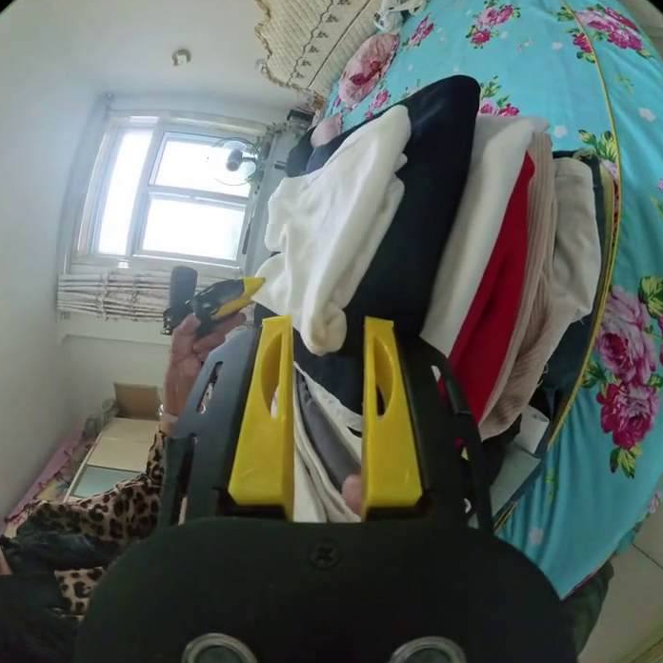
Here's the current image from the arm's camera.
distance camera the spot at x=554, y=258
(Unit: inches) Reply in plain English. From the lens, the spot at x=554, y=258 is about 7.4 inches away.
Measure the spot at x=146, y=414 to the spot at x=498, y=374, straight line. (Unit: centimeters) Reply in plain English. The straight-line distance between the spot at x=146, y=414 and the spot at x=498, y=374 is 336.0 centimeters.
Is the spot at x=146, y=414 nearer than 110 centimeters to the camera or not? no
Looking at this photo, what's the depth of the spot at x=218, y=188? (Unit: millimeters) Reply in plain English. The spot at x=218, y=188 sits 2435 millimeters from the camera.
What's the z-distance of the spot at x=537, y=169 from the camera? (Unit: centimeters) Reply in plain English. The spot at x=537, y=169 is at a depth of 16.7 centimeters.
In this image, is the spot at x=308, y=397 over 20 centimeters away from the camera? yes
